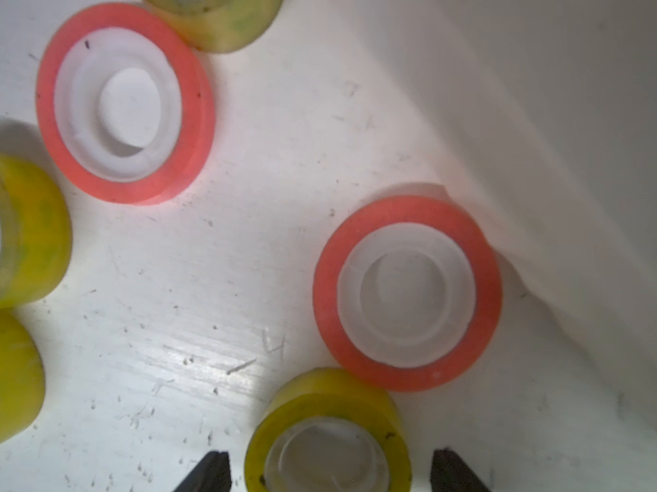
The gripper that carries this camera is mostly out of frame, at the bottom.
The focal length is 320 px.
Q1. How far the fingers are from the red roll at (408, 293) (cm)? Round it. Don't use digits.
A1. five centimetres

